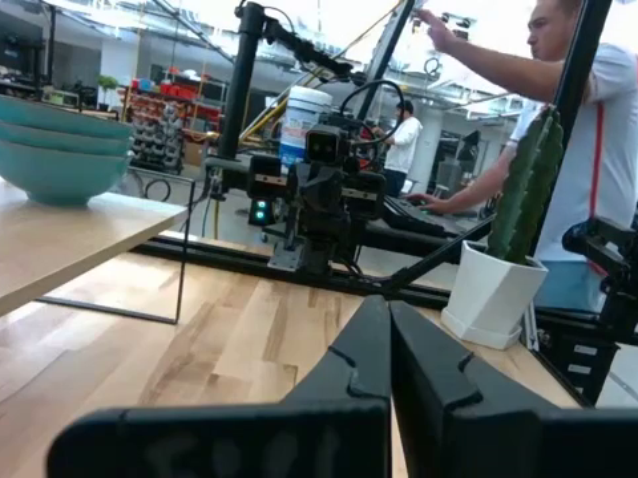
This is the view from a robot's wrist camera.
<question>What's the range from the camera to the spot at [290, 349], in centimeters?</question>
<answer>57.2 centimeters</answer>
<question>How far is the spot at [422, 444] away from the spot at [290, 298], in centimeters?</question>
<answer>69.8 centimeters</answer>
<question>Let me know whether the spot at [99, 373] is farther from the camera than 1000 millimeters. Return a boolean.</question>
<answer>false</answer>
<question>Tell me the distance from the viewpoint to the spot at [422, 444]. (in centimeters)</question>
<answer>7.2 centimeters</answer>
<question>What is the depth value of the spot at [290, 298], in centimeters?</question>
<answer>76.3 centimeters</answer>
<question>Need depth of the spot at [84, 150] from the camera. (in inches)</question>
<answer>15.9 inches</answer>
